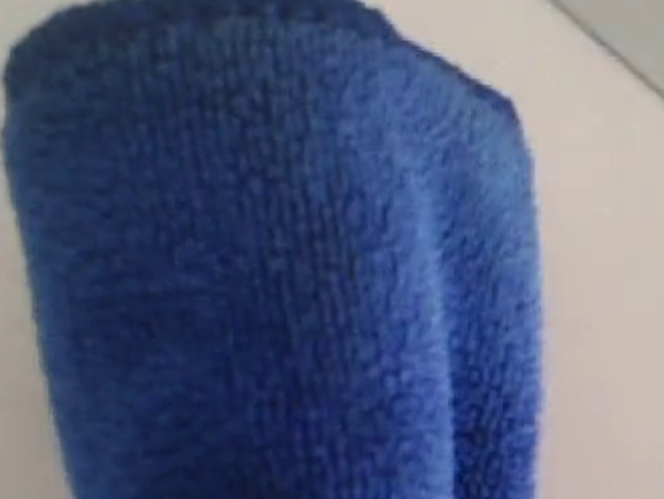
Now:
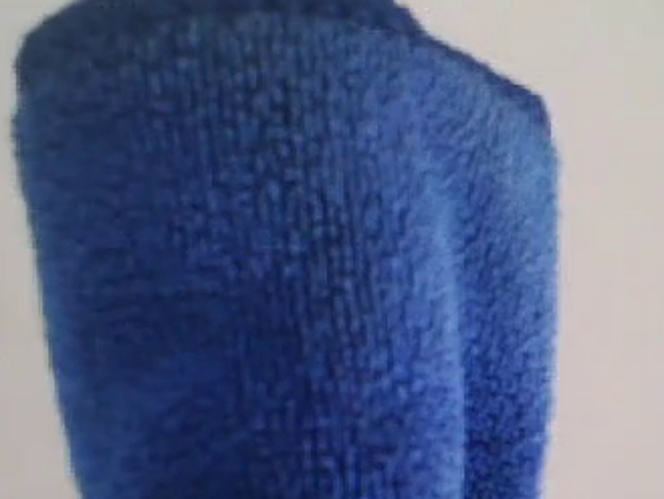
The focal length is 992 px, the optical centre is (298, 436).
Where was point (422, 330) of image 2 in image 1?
moved
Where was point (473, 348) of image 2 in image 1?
moved
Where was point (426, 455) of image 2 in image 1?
moved
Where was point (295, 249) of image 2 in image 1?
moved
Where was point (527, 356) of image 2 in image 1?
moved
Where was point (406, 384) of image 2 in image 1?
moved
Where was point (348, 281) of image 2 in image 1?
moved
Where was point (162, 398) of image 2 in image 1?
moved
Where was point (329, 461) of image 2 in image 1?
moved
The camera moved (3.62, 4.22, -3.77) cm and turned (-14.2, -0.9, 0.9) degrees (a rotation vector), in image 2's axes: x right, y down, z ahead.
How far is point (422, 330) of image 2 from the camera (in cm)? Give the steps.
Same point in image 1: it moved, so can't triangulate
Depth: about 8.7 cm
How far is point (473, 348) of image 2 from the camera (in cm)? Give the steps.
Same point in image 1: it moved, so can't triangulate
Depth: about 10.1 cm
